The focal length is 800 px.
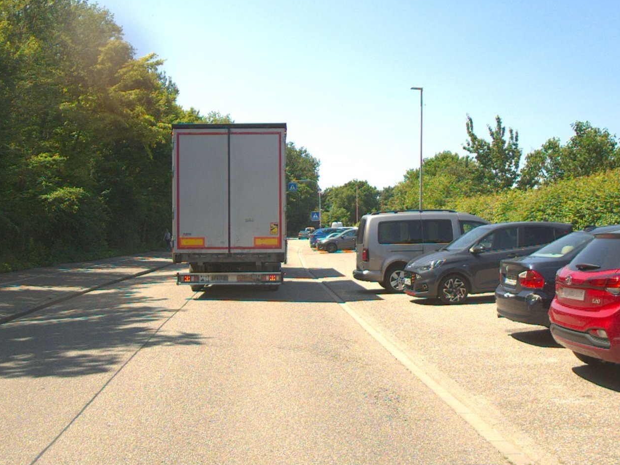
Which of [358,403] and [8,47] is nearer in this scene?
[358,403]

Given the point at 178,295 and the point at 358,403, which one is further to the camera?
the point at 178,295

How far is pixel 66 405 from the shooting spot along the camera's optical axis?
22.5 ft

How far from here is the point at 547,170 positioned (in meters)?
28.7

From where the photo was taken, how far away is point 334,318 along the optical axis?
1405cm

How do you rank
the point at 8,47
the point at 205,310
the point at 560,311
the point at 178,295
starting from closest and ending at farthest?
the point at 560,311 < the point at 205,310 < the point at 178,295 < the point at 8,47

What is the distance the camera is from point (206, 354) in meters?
9.73

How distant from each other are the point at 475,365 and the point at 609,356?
183 centimetres

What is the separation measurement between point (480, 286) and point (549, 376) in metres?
7.67

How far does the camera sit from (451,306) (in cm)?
1514

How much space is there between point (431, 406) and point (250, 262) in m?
11.8

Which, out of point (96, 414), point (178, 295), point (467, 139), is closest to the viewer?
point (96, 414)

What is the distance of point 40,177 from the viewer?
119 feet

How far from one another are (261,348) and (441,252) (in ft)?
22.0

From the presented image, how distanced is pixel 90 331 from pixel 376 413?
6.62 meters

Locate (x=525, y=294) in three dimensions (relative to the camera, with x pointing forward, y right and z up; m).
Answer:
(10.34, 2.72, -0.75)

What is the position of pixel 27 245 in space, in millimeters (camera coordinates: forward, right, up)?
(31966, -11497, -494)

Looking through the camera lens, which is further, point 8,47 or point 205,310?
point 8,47

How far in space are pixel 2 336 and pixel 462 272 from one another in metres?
8.78

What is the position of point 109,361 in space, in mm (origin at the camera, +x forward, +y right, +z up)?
(9163, -2322, -1422)

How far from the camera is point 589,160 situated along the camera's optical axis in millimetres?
27660

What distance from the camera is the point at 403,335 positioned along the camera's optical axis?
11560 mm

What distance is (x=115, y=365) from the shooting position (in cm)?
891
